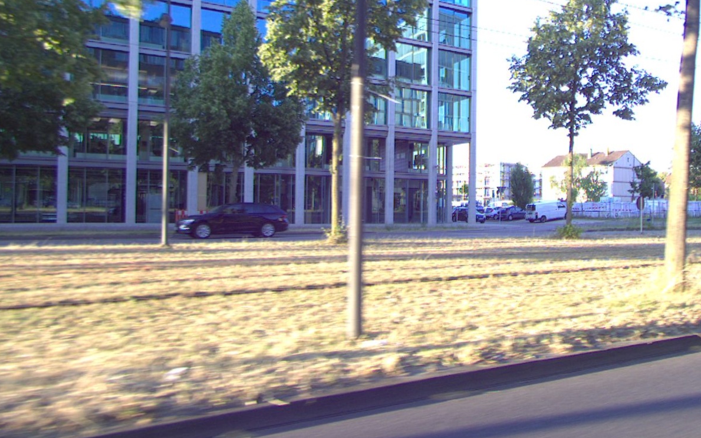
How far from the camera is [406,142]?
50.2 m

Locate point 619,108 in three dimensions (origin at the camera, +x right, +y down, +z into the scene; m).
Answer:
(10.89, -4.29, 22.68)

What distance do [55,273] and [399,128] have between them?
38.0m

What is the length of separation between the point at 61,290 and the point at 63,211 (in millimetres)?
30508

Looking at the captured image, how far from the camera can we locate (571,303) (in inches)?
266

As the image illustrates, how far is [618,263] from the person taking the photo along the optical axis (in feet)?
38.3

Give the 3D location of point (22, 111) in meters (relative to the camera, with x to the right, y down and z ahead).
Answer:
(-13.41, -4.28, 24.59)

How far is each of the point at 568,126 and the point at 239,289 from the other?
705 inches

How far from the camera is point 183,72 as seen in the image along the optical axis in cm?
2826

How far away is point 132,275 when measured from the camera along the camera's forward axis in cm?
940

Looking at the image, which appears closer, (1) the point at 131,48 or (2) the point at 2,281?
(2) the point at 2,281

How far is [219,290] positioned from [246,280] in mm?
577

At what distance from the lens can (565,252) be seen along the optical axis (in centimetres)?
1367

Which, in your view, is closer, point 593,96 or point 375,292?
point 375,292

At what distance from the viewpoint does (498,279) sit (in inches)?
367

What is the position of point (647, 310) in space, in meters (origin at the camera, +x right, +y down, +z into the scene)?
(3.24, 0.97, 6.19)

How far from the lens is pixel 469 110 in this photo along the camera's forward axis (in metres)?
48.7

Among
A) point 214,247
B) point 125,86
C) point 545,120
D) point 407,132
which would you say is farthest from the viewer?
point 407,132

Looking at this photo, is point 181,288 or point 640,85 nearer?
point 181,288

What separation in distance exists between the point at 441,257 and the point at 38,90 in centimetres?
2045

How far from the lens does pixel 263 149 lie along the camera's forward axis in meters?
30.7

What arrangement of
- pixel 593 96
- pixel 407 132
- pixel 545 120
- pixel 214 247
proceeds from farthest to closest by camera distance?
1. pixel 407 132
2. pixel 545 120
3. pixel 593 96
4. pixel 214 247

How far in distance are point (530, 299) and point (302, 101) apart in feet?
74.5
